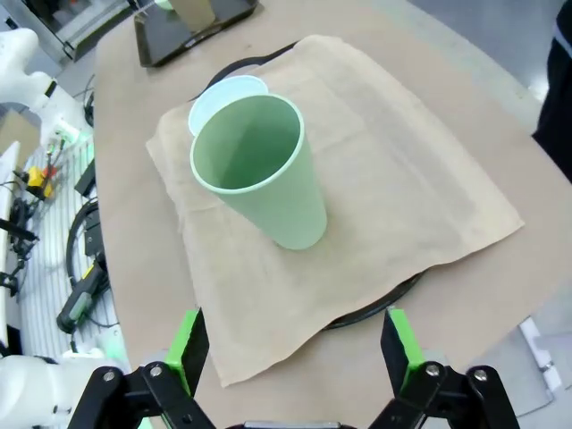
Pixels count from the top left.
Let me check the distance from point (x=189, y=374) to point (x=293, y=206). I need it in mm. A rough figure will do. Around 154 millimetres, point to point.
Work out how far point (x=214, y=128) is from point (x=256, y=374). I need it in mm. A rough figure will do. They're about 225 millimetres apart.
Along the viewing direction, how far away is point (x=153, y=80)? I need it in mm. A rough figure will do. Around 524 millimetres.
I'd like to know how much farther point (x=256, y=374) is than point (x=293, y=206) from where the camera is. I need it in mm. A rough figure will do. 51 millimetres more distance.
Which sits further from the lens, point (x=214, y=128) or point (x=326, y=113)? I'd go with point (x=326, y=113).
Estimate the distance from the camera to point (x=356, y=323). I need it in mm. A rough figure will do. Its depth is about 296 millimetres.
depth of point (x=189, y=374)
I need it in mm. A rough figure will do. About 104 millimetres from the camera.
